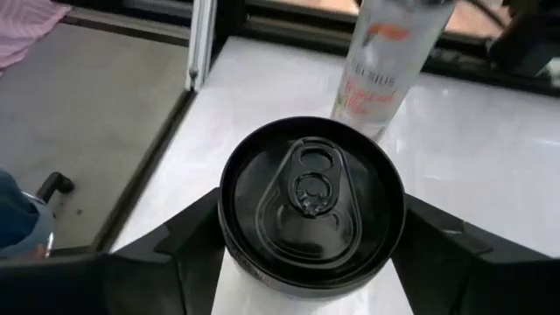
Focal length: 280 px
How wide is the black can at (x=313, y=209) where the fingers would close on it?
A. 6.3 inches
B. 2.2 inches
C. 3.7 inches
B
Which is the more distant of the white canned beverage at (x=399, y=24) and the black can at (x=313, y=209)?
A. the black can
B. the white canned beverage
B
